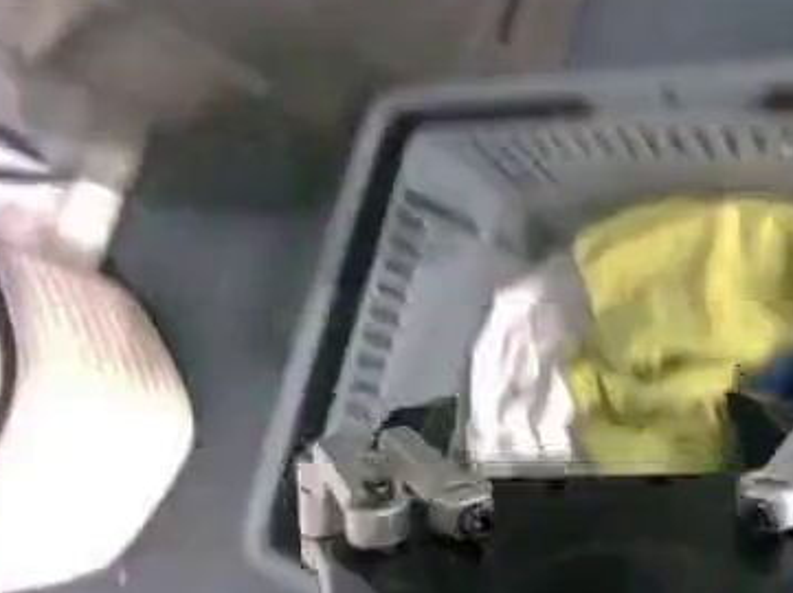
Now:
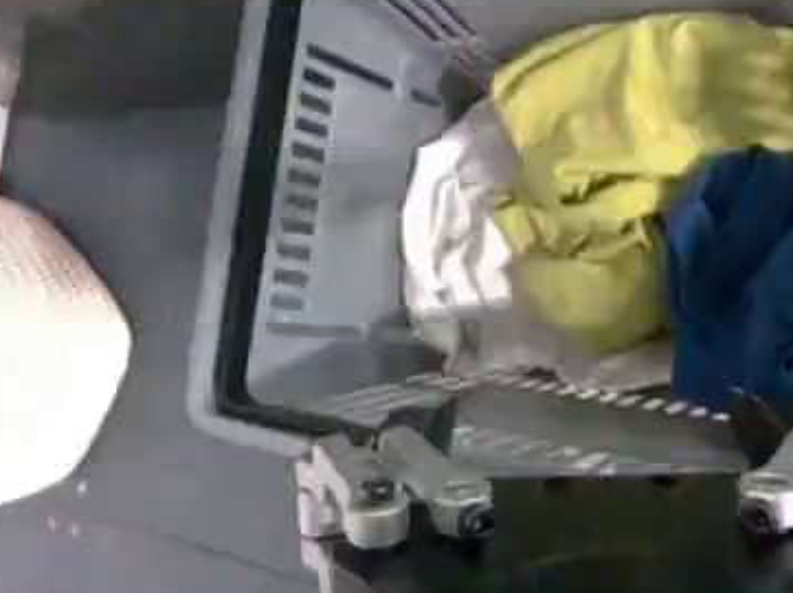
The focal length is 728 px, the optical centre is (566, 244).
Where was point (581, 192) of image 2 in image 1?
[653, 366]
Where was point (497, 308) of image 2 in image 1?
[555, 462]
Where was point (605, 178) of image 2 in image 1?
[678, 356]
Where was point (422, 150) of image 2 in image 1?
[499, 298]
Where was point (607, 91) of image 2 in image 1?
[688, 270]
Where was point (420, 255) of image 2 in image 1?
[485, 401]
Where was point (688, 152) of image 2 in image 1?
[766, 339]
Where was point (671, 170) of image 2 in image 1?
[747, 354]
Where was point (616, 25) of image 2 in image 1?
[703, 206]
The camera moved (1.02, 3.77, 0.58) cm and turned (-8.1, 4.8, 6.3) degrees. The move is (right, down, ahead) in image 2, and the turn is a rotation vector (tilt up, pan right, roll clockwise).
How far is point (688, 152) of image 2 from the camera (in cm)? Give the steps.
Match in image 1: (766, 339)
Lens distortion: small
Without the rotation = (766, 339) rotated by (8.1, -4.8, -6.3) degrees = (704, 216)
Shift in y = 216 - 152 = 64 px
Pixels from centre = 216 - 244 = -28 px
Depth = (focal length · move down - pixels from centre · move ahead) / shift = (728 · 3.77 - (-28) · 0.58) / 64 = (2744.56 - (-16.24)) / 64 = 2760.8 / 64 = 43.1 cm
